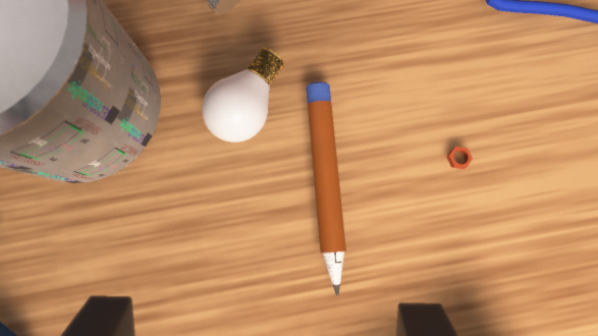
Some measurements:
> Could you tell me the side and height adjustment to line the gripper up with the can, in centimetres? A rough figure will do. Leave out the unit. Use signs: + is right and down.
(-6, -5)
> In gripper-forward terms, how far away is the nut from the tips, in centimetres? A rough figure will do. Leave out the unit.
14
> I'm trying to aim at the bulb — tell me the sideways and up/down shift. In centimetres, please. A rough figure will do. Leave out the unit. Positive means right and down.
(-2, -2)
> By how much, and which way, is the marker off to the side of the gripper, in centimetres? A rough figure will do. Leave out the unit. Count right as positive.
+2
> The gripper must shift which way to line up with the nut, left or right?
right
